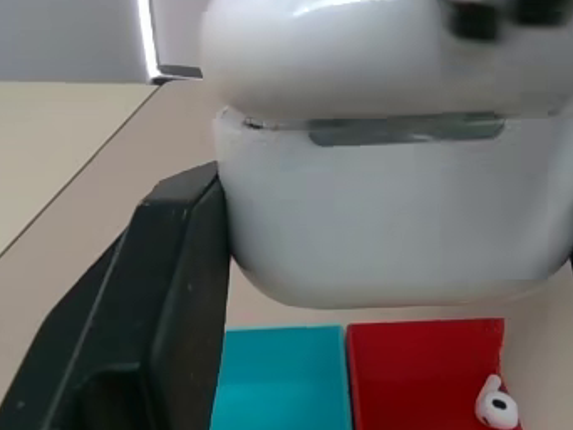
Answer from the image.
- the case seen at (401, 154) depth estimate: 8.1 cm.
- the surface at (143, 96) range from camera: 73.6 cm.
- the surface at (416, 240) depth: 8.6 cm.
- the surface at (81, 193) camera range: 53.8 cm.
